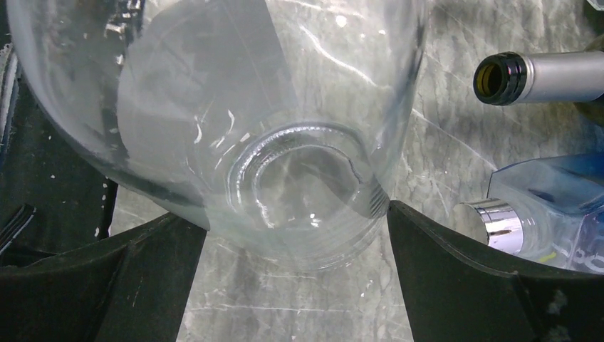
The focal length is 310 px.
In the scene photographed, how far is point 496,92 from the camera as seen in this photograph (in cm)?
16.8

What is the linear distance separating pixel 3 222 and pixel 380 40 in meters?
0.268

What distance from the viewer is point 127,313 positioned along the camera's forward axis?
3.34 inches

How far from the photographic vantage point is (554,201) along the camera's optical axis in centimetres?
16.0

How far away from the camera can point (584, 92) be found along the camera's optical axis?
175mm

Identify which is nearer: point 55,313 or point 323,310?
point 55,313

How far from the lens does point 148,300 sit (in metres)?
0.096

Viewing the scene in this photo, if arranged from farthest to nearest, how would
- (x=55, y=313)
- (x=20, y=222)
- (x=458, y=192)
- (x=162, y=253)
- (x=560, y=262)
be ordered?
(x=458, y=192)
(x=20, y=222)
(x=560, y=262)
(x=162, y=253)
(x=55, y=313)

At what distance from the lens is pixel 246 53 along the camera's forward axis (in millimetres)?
201

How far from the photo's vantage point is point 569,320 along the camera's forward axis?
0.049 m

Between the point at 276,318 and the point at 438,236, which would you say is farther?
the point at 276,318

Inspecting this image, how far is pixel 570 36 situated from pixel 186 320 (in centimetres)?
35.6

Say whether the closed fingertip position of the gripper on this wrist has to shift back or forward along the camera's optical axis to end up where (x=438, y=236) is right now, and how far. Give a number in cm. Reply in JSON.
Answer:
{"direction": "back", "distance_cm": 5.3}

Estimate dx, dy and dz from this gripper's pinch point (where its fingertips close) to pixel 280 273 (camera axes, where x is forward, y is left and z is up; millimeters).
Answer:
(63, 13, -52)

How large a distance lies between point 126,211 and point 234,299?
0.299ft

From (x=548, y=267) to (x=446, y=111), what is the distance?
17.6cm

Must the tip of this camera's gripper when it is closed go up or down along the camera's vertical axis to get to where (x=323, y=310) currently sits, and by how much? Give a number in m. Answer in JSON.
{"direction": "down", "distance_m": 0.080}

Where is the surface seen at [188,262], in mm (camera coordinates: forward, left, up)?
(127, 49, -38)

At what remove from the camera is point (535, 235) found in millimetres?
163

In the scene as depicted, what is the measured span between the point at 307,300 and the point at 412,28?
21.0 cm

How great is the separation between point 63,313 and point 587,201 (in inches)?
8.26

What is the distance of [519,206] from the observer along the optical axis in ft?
0.556

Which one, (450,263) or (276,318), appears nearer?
(450,263)

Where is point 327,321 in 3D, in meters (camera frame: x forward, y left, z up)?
(0.217, -0.014, -0.107)

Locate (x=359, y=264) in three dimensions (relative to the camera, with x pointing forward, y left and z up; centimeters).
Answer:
(21.9, -3.7, -6.7)

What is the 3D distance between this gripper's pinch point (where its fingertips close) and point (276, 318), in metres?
0.106

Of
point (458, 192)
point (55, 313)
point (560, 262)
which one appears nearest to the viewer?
point (55, 313)
